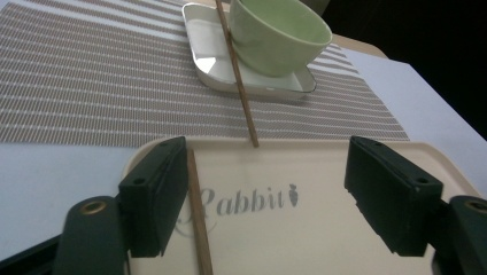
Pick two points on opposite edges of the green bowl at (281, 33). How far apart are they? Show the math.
True size ≈ 11.2 cm
Edge pixels: (232, 38), (331, 38)
Apparent size = 331 − 232 = 99 px
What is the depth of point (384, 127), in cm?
33.6
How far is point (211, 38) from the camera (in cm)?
30.8
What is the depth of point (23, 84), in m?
0.178
